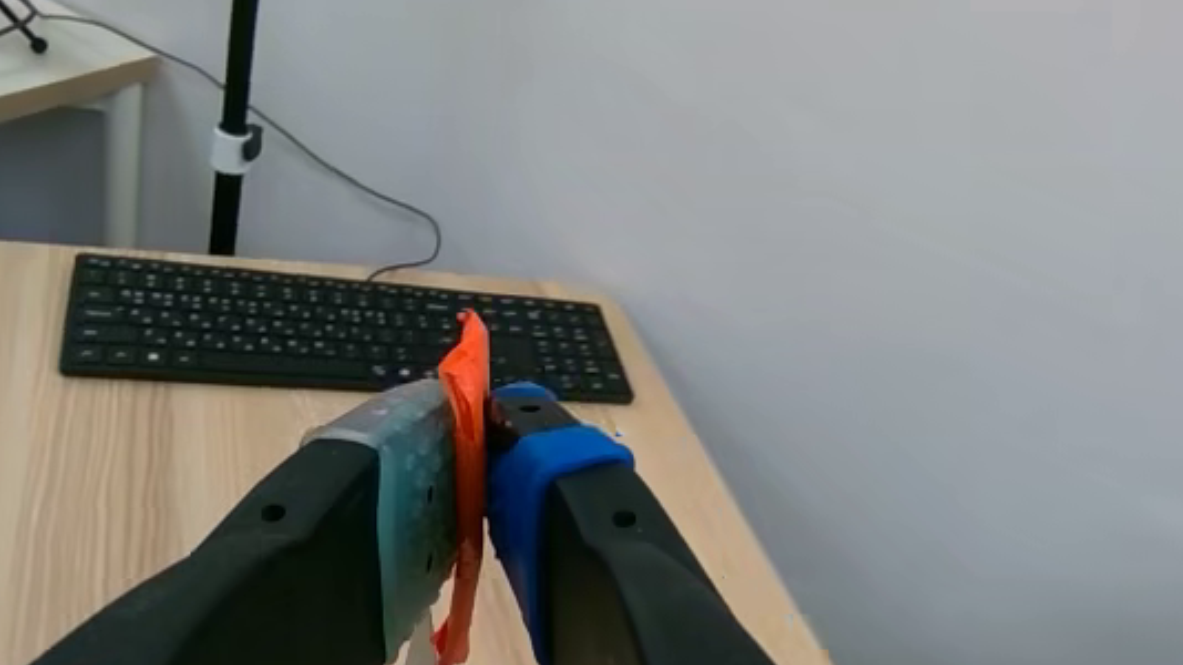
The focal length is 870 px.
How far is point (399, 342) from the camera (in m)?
0.65
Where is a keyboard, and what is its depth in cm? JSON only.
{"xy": [162, 322], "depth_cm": 58.7}
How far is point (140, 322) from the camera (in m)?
0.58
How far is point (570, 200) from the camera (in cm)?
79.0
